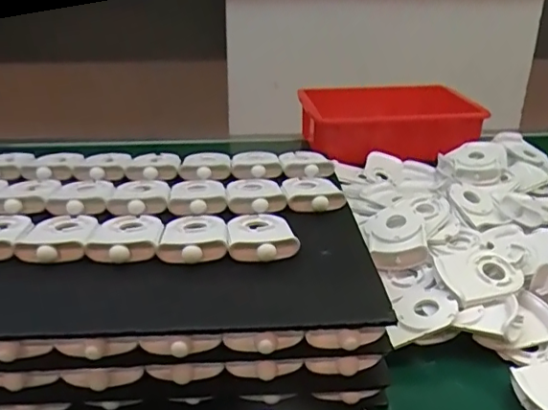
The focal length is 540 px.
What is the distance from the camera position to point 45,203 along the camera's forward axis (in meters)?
0.513

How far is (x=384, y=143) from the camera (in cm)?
91.7

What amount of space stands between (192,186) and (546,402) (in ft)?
1.279

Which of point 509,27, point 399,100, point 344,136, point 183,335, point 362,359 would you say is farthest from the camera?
point 509,27

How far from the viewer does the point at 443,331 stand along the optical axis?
18.69 inches

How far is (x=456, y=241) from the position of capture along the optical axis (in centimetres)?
58.9

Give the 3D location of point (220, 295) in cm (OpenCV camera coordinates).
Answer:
(-4.3, 7.2, 43.4)

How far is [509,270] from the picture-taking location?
52.7cm

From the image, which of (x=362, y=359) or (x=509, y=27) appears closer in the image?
(x=362, y=359)

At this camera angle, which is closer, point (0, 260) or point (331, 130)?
point (0, 260)

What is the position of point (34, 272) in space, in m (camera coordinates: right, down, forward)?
(-0.198, 0.056, 0.448)

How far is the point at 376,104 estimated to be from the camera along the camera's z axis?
1.095m

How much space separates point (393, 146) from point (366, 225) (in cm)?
32.5

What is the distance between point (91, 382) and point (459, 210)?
46.0 centimetres

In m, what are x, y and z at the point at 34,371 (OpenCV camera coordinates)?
(-0.169, 0.118, 0.385)

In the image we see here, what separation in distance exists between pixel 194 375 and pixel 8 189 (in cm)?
30.0

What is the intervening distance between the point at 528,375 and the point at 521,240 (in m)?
0.205

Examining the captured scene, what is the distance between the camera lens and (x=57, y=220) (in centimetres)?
51.5

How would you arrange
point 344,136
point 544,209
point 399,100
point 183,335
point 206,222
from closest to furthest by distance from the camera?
point 183,335
point 206,222
point 544,209
point 344,136
point 399,100

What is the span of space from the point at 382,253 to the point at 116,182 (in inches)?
11.81

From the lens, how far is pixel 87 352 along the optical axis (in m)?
0.374

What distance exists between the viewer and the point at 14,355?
0.376 meters
